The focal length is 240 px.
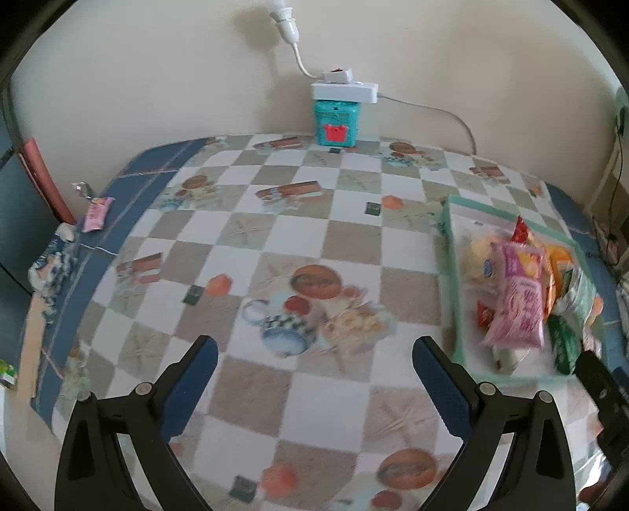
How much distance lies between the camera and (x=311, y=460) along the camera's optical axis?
148 millimetres

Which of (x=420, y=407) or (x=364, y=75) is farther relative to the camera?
(x=364, y=75)

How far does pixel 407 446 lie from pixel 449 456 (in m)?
0.044

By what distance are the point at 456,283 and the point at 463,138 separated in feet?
1.290

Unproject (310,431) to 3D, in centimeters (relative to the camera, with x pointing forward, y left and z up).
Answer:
(16.4, 0.2, -12.9)

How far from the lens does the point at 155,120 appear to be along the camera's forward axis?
45.5cm

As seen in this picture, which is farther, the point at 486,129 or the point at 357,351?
the point at 486,129

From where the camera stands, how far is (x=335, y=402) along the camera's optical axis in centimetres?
17.7

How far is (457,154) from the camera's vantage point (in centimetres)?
39.1

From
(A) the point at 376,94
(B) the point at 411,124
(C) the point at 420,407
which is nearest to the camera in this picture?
(C) the point at 420,407

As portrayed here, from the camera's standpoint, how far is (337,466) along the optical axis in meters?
0.144

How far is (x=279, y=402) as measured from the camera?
17.8 cm

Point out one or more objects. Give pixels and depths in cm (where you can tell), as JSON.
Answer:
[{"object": "pink pack", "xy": [519, 299], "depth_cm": 14.2}, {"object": "teal box", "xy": [336, 122], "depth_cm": 36.5}, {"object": "small pink packet", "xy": [96, 212]}, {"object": "green-rimmed tray", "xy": [452, 275], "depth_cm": 22.2}]

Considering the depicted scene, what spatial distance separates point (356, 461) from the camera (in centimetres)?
14.5

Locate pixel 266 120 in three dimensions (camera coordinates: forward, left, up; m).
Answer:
(0.451, 0.103, 0.328)

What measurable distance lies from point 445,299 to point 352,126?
328 mm

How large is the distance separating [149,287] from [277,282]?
0.166 m

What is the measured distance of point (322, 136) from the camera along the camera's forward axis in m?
0.400
